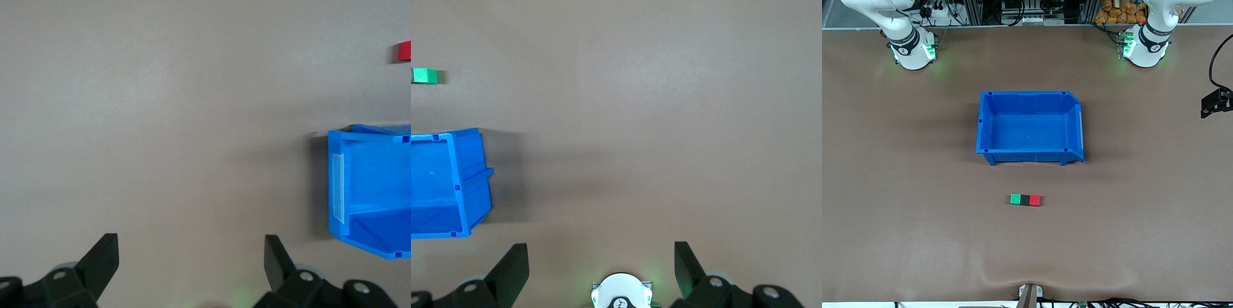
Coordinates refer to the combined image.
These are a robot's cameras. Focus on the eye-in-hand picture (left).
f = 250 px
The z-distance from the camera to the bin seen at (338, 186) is 0.54 m.
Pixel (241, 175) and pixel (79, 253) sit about 0.46 m from each other.
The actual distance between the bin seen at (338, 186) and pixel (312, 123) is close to 0.15 m.
